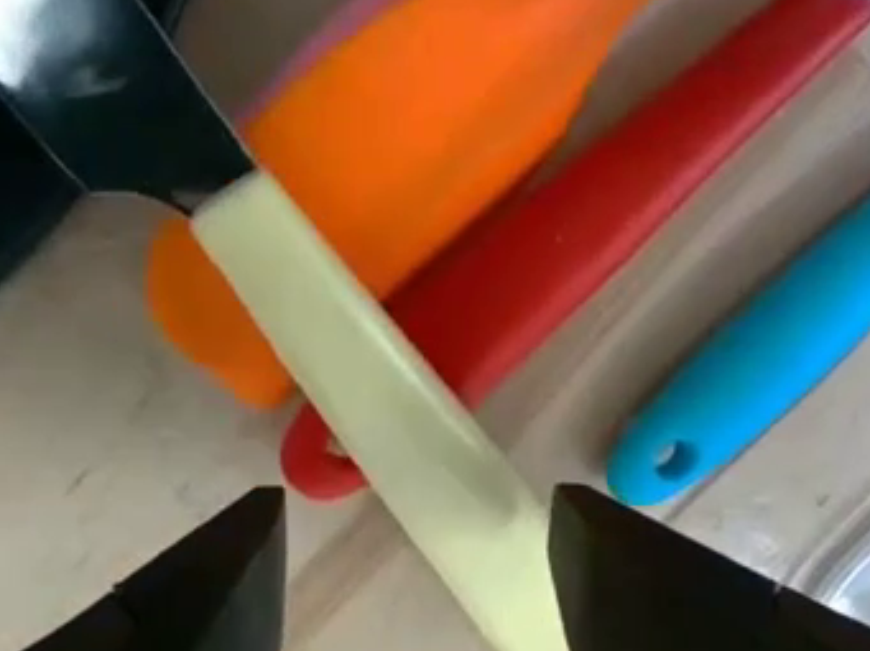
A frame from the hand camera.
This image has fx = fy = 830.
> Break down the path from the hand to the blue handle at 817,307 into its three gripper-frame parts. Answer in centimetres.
Right 5.7 cm, up 2.5 cm and forward 2.4 cm.
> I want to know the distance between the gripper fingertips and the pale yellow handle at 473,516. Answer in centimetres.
0.5 cm.
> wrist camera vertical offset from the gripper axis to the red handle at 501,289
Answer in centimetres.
Up 2.9 cm.
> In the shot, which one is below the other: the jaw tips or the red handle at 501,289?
The jaw tips.
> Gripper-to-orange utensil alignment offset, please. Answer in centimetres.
Left 0.3 cm and up 5.2 cm.
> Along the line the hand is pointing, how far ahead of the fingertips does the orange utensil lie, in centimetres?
0.9 cm.
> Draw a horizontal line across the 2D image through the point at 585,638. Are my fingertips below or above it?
Above.
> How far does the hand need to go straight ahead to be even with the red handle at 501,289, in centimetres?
1.5 cm.
